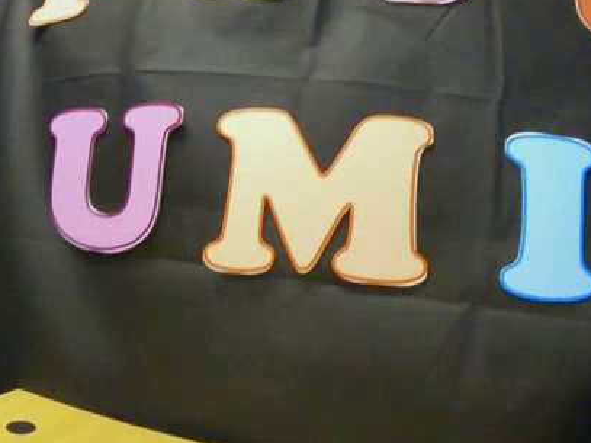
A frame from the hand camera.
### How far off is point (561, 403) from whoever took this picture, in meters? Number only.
0.592

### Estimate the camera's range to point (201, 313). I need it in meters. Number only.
0.731

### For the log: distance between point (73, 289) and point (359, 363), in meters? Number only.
0.521

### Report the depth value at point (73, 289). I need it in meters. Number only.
0.790

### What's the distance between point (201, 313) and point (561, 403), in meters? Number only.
0.587

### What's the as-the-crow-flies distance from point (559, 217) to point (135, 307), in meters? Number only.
0.690

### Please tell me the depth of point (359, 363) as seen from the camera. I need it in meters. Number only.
0.667

